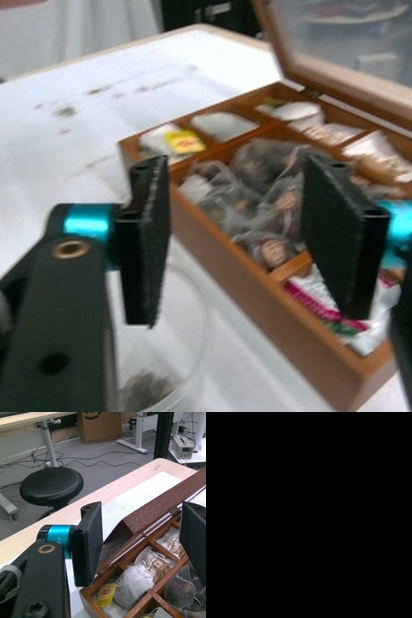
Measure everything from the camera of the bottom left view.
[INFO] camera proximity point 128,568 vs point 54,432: point 128,568
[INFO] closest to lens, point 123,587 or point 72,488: point 123,587
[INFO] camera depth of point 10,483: 186.1 centimeters
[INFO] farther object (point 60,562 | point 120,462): point 120,462
